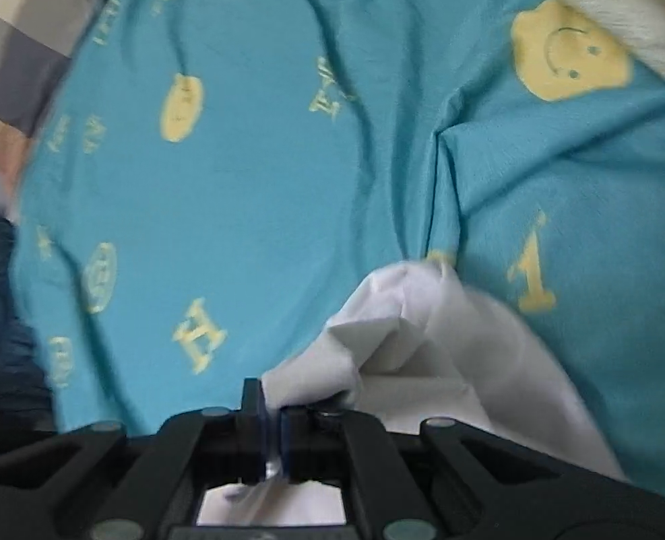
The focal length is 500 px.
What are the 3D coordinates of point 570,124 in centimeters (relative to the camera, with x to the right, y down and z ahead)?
(11.6, -6.8, 21.4)

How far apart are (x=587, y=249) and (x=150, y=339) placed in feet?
1.152

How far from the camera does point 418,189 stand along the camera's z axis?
258mm

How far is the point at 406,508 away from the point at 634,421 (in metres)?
0.162

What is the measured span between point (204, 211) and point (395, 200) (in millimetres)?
192

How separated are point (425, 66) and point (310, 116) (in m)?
0.090

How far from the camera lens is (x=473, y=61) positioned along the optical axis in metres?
0.258

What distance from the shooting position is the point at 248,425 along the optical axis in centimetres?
10.1

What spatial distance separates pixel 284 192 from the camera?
1.121 ft

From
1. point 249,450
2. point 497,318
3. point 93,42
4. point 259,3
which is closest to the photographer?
point 249,450

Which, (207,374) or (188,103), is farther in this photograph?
(188,103)

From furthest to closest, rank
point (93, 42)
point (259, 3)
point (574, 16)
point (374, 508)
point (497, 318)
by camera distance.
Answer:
1. point (93, 42)
2. point (259, 3)
3. point (574, 16)
4. point (497, 318)
5. point (374, 508)

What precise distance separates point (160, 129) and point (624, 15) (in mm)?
429

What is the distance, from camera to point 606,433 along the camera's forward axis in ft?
0.585

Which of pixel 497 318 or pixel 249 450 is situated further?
pixel 497 318

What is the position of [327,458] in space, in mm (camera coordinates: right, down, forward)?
(0, 37, 95)

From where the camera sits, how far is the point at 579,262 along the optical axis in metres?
0.204

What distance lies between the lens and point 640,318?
0.181 m

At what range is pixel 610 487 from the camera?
0.063 meters

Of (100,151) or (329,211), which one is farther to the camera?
(100,151)

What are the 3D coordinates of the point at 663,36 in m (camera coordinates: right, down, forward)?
(0.144, -0.096, 0.159)

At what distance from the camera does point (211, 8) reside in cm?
47.0

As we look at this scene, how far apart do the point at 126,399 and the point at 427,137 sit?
0.346 m
